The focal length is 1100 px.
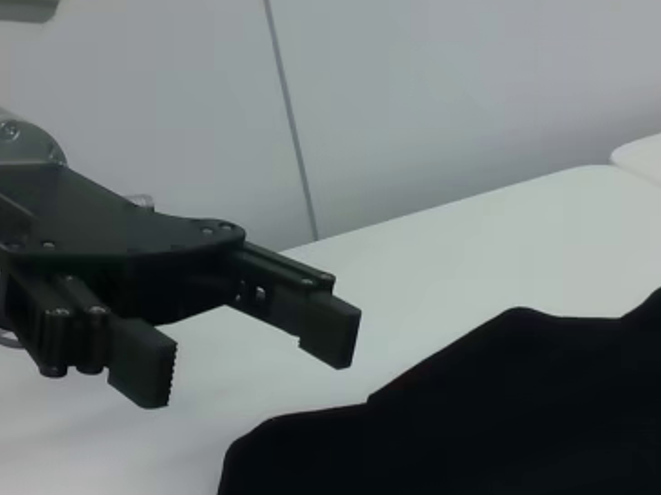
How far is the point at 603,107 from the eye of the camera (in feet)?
2.827

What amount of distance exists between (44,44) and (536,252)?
352mm

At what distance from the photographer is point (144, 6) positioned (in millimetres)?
742

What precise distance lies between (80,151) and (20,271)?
425mm

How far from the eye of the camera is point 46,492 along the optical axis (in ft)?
1.775

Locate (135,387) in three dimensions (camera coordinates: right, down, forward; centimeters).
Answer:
(-6.0, 4.3, 33.6)

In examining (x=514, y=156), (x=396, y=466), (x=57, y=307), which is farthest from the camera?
(x=514, y=156)

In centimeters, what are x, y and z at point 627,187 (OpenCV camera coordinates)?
(20.1, -4.1, 75.8)

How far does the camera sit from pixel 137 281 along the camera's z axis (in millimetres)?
370

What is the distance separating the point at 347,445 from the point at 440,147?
368mm

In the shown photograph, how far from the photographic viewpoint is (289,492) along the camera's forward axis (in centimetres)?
49.4

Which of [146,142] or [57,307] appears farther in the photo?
[146,142]

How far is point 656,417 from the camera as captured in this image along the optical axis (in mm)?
493

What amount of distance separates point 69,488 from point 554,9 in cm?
50.1

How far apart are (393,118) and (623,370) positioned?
13.35 inches

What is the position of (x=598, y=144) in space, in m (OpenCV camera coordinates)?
(0.209, -0.081, 0.871)

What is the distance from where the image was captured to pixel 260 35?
2.528 feet

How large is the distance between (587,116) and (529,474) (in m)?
0.448

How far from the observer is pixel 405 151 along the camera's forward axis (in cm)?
83.1

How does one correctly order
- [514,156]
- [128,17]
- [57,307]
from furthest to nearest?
[514,156]
[128,17]
[57,307]

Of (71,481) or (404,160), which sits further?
(404,160)

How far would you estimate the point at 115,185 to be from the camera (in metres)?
0.782

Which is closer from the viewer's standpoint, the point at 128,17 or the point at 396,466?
the point at 396,466
